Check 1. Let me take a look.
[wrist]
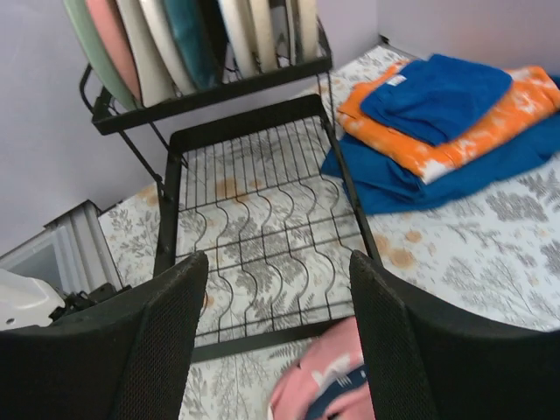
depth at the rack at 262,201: 553 mm
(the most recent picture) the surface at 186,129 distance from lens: 630 mm
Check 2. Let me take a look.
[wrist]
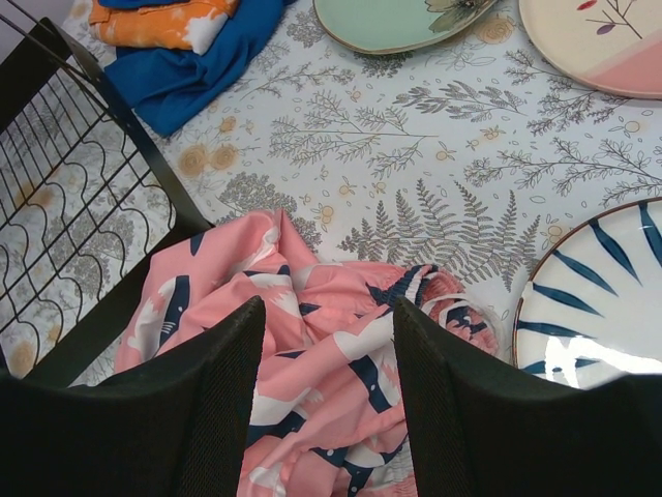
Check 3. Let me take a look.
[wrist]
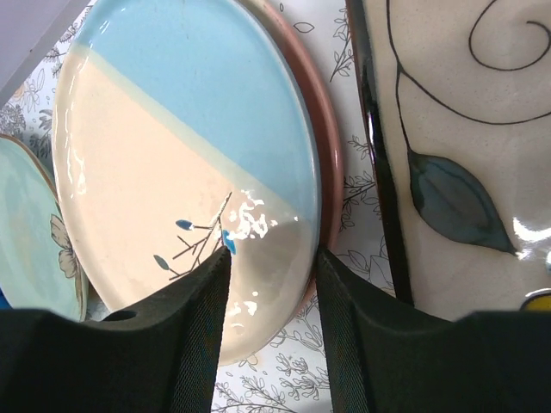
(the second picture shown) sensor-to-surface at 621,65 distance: 295 mm
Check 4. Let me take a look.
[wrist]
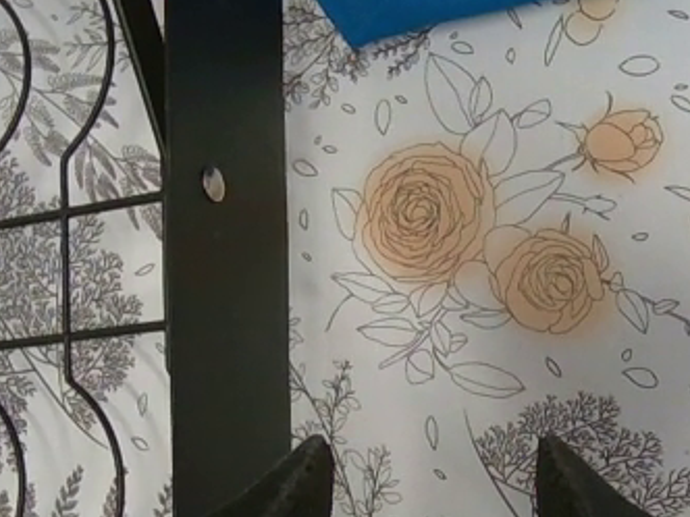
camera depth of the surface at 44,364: 278 mm
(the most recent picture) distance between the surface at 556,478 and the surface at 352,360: 118 mm
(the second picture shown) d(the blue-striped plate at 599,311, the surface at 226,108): 395 mm
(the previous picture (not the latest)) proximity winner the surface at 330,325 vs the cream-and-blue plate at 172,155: The surface at 330,325
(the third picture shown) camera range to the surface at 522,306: 108 mm
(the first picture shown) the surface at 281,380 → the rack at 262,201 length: 278 mm
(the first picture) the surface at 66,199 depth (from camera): 648 mm
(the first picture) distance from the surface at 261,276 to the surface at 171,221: 164 mm
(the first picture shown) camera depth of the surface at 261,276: 472 mm
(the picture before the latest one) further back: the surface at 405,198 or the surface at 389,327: The surface at 405,198
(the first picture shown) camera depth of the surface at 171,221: 518 mm
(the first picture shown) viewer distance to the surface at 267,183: 580 mm
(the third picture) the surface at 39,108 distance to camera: 282 mm
